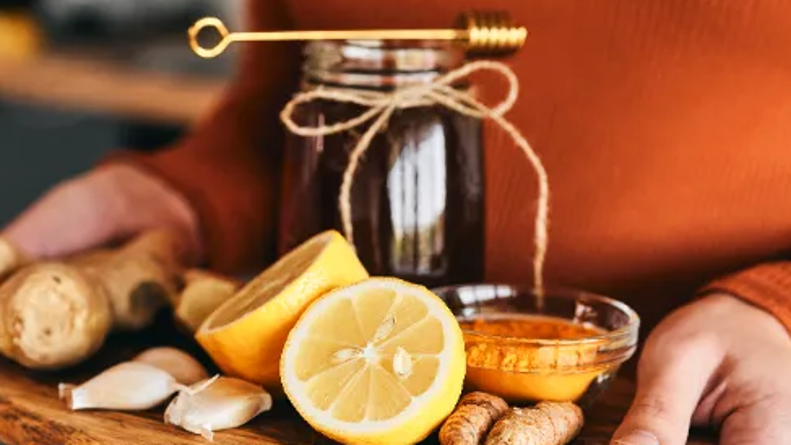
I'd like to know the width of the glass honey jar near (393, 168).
98 millimetres
